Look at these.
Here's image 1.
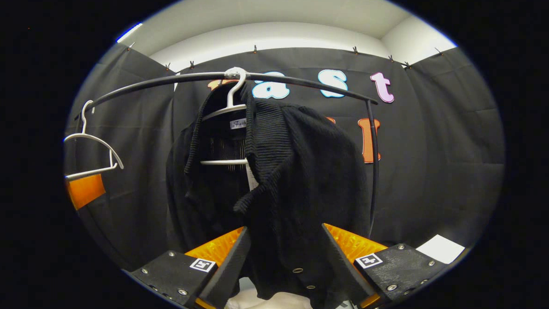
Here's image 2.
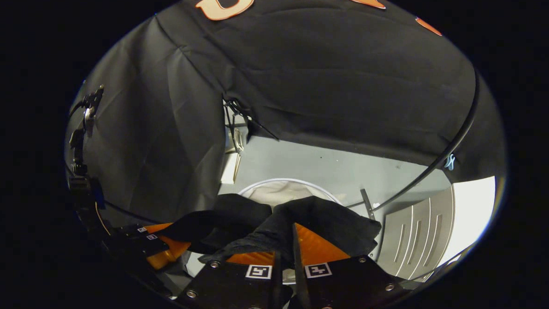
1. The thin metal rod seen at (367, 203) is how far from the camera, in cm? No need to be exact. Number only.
70
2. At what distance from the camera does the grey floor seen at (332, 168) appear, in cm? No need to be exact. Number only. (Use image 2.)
87
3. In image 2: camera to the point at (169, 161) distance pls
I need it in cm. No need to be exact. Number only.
69
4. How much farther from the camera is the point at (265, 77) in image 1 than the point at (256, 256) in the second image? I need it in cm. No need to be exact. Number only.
18
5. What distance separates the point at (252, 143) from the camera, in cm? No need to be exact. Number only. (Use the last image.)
114
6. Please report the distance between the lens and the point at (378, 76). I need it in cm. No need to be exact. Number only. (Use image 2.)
43
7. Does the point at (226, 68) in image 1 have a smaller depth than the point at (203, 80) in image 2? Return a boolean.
False
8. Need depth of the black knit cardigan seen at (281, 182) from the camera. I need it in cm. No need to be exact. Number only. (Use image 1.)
18
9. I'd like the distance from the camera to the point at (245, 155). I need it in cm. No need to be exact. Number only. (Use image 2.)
110
